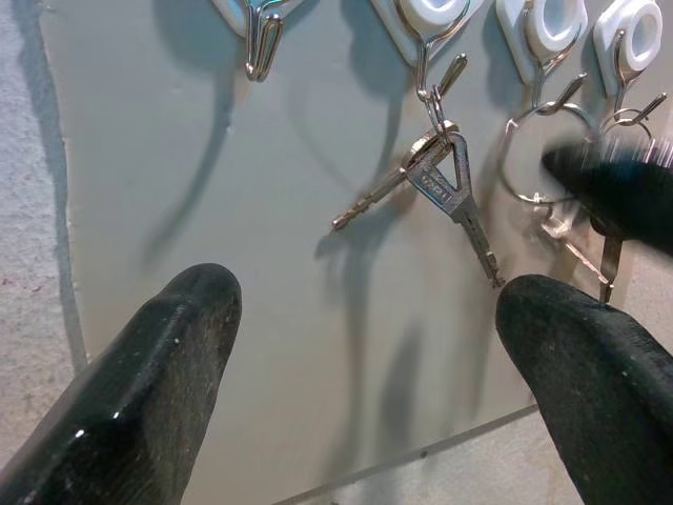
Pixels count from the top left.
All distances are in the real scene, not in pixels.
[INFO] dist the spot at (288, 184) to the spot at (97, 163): 5.6 centimeters
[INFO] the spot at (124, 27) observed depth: 11.1 centimeters
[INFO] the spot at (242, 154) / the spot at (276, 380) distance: 8.5 centimeters
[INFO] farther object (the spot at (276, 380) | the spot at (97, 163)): the spot at (276, 380)
